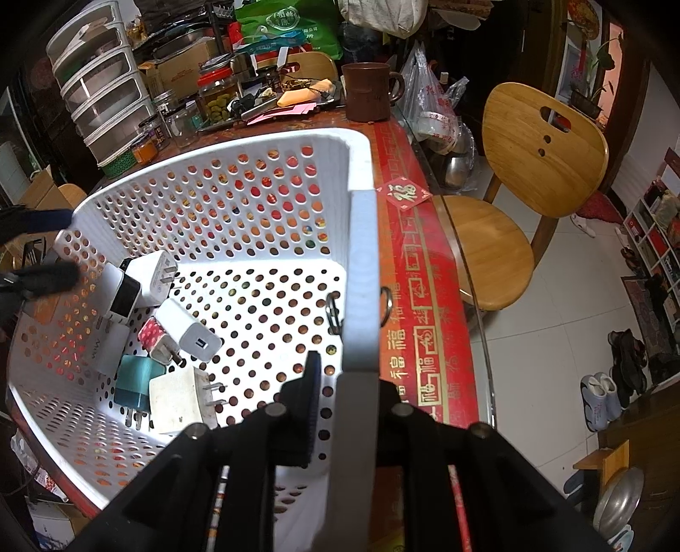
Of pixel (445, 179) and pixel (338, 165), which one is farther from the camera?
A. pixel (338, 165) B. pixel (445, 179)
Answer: B.
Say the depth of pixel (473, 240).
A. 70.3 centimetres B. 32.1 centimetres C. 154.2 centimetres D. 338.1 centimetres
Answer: A.
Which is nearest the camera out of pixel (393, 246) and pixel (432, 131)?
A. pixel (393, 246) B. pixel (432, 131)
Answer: A.
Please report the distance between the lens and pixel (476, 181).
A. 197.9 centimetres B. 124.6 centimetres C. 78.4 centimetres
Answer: C.
